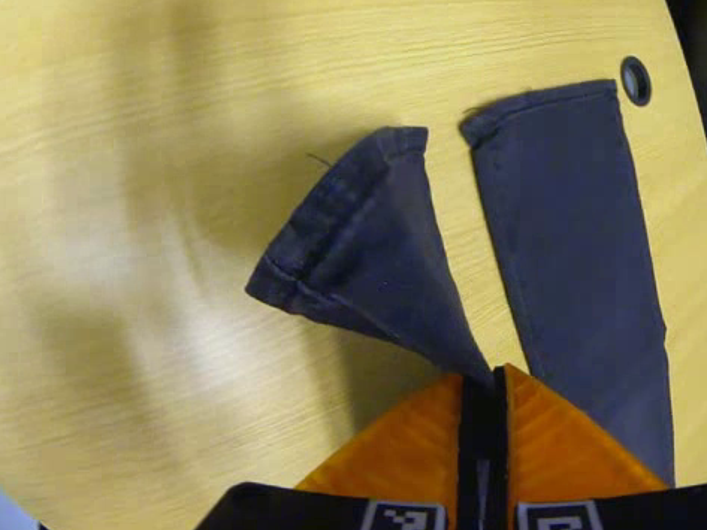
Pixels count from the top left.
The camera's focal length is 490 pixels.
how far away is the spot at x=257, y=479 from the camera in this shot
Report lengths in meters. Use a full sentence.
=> The range from the camera to the spot at x=257, y=479 is 0.239 m.
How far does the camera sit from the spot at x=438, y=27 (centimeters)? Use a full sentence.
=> The z-distance from the camera to the spot at x=438, y=27 is 25.9 cm.
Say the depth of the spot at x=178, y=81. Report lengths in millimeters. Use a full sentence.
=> From the lens, the spot at x=178, y=81 is about 203 mm away.
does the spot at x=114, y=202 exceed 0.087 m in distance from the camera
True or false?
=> true
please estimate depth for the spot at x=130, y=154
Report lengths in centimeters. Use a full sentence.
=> From the lens, the spot at x=130, y=154 is about 20.0 cm away.
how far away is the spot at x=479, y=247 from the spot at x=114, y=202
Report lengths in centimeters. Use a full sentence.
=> The distance of the spot at x=114, y=202 from the spot at x=479, y=247 is about 21.0 cm.
